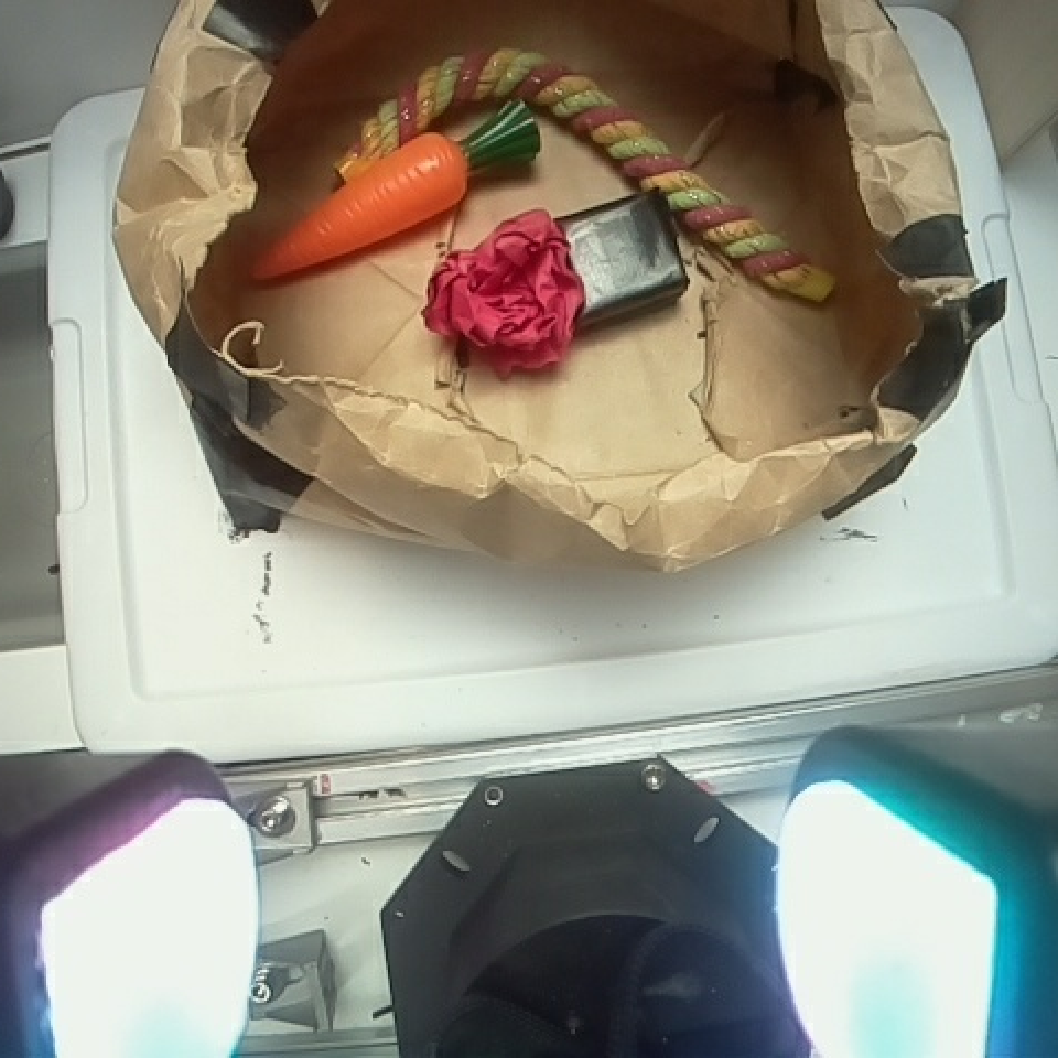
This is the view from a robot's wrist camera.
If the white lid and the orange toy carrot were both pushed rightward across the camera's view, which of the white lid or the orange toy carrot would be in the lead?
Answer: The white lid.
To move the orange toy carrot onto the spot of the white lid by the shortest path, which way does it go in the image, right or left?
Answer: Right.
